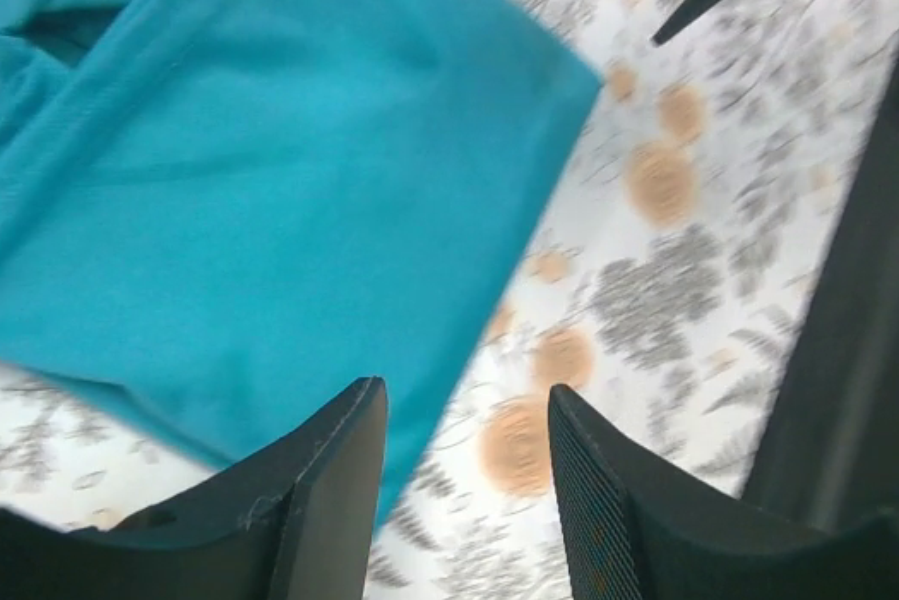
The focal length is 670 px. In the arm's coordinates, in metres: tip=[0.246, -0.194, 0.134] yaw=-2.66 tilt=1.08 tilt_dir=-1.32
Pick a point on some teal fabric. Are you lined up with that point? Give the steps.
Teal fabric: pixel (254, 141)
Where the gripper would land if lowered straight down: (351, 406)
Gap right in the image ≈ -0.040 m
Gap up in the image ≈ 0.094 m
Image right, in the arm's axes = (cos(yaw), sin(yaw)) = (cos(-2.66), sin(-2.66)) = (-0.886, -0.463)
Image up, in the arm's axes = (-sin(yaw), cos(yaw)) = (0.463, -0.886)
Move = gap right × image right + gap up × image up = -0.040 × (-0.886, -0.463) + 0.094 × (0.463, -0.886) = (0.079, -0.065) m
New position = tip + move = (0.246, -0.194) + (0.079, -0.065) = (0.325, -0.259) m
Distance to move = √(0.079² + (-0.065)²) = 0.102 m
Lined up (within 0.02 m)? 0.102 ≥ 0.02, so no
